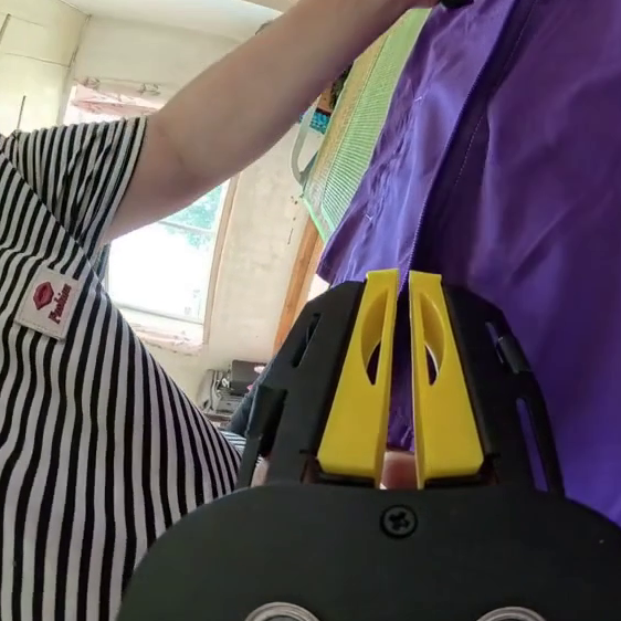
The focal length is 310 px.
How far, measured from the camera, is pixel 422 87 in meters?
0.31

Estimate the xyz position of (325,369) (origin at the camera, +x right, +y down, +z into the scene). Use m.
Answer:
(0.004, 0.016, 0.082)

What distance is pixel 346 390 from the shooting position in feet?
0.25

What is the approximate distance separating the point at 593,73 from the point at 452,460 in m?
0.20

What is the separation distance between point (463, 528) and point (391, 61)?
0.72m

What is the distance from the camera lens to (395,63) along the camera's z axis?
18.67 inches

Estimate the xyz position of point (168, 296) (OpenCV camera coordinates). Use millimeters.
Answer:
(-1746, -138, 3697)

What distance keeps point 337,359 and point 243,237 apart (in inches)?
135.39

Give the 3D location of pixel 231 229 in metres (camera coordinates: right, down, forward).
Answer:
(-0.878, -0.845, 3.297)

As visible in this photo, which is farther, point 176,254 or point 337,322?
point 176,254

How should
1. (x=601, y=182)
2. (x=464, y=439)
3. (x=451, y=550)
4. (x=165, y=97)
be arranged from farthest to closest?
(x=165, y=97)
(x=601, y=182)
(x=464, y=439)
(x=451, y=550)

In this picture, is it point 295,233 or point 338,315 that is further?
point 295,233

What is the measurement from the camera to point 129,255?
3434mm

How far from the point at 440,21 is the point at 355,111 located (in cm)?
40.4

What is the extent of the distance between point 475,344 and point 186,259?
3.81 m

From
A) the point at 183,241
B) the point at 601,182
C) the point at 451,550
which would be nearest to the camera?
the point at 451,550

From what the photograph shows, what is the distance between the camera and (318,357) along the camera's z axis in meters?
0.09

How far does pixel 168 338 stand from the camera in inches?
145.45

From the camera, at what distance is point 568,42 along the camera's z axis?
0.324 ft

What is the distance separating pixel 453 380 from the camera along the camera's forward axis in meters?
0.07

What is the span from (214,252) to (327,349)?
3.53 m

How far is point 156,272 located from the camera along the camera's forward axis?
3.56 m
